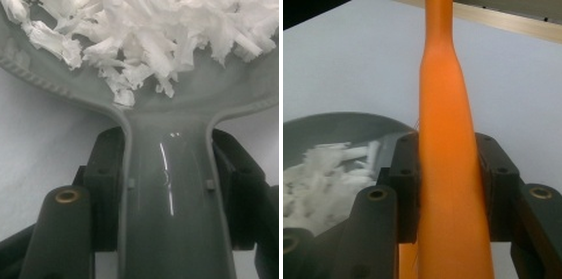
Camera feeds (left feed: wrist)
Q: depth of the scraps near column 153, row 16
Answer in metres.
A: 0.124 m.
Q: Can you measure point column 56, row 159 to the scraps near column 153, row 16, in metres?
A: 0.075 m.
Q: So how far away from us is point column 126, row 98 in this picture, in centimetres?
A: 11.7 cm.
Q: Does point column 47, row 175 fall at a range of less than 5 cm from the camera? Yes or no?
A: No.
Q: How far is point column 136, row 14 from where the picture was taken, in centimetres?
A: 12.4 cm.
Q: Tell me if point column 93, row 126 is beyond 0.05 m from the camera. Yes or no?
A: Yes.
